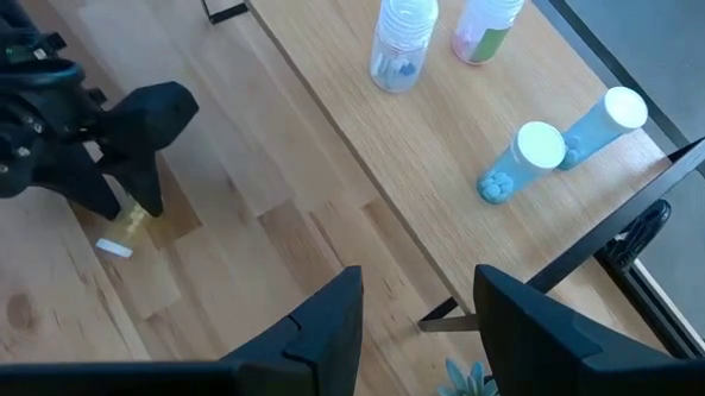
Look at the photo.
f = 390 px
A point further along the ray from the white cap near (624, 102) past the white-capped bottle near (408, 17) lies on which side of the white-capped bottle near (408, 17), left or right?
Left
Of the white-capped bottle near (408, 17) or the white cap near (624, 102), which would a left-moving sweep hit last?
The white-capped bottle
